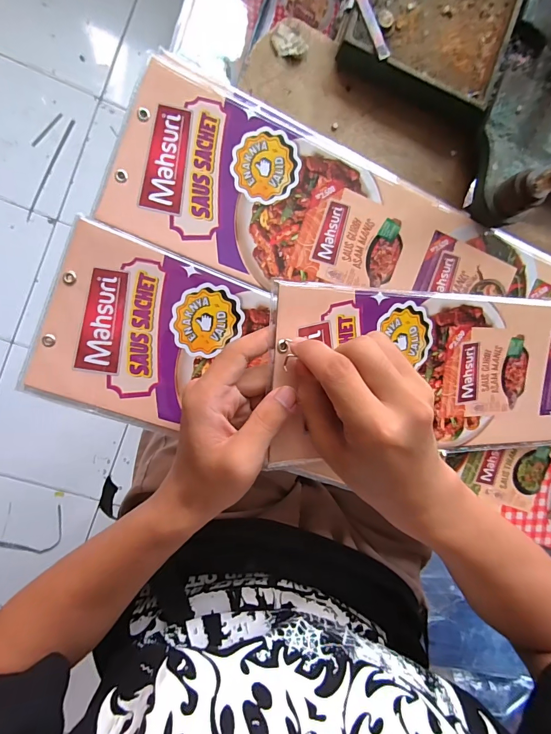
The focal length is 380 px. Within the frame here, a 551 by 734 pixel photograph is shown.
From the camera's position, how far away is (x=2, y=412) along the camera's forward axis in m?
0.959

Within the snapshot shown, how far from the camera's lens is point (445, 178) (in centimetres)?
34.3

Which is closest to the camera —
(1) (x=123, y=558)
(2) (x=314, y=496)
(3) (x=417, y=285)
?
(1) (x=123, y=558)

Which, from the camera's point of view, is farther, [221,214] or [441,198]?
[441,198]

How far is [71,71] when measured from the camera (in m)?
0.955

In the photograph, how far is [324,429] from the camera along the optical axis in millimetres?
238

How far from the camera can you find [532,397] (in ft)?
1.131

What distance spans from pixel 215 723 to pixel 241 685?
26mm

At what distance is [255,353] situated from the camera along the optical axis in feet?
0.824

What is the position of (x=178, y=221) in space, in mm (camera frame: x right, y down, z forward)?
(-75, -113, 293)

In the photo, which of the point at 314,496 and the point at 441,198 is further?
the point at 314,496

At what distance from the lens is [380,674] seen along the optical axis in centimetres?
26.0

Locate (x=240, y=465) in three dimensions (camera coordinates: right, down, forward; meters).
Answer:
(-0.021, 0.060, 0.227)

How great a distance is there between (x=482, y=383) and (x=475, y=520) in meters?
0.116

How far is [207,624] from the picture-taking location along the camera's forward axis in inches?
12.53

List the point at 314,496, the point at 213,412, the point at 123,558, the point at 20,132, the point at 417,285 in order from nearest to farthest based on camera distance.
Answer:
the point at 213,412 < the point at 123,558 < the point at 417,285 < the point at 314,496 < the point at 20,132

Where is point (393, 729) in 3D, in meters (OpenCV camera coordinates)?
(0.070, 0.217, 0.225)

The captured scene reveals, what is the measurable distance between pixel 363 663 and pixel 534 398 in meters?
0.264

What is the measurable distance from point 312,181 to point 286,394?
7.13 inches

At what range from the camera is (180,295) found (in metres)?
0.287

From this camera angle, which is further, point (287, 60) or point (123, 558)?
point (287, 60)

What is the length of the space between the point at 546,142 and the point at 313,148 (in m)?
0.198

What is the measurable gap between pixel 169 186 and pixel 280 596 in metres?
0.368
